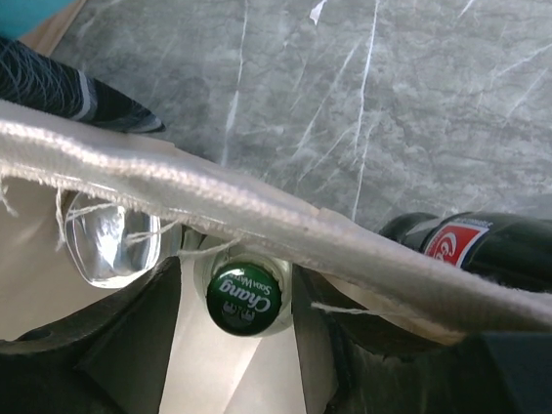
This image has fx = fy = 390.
- Which direction, right or left, would the dark red-labelled bottle seen at [506, 248] travel in this view if relocated farther from the gripper on the same side?
= right
- When packing items in order from the camera's right side to its left side, would the gripper be packed before the dark red-labelled bottle seen at [506, 248]?
= no
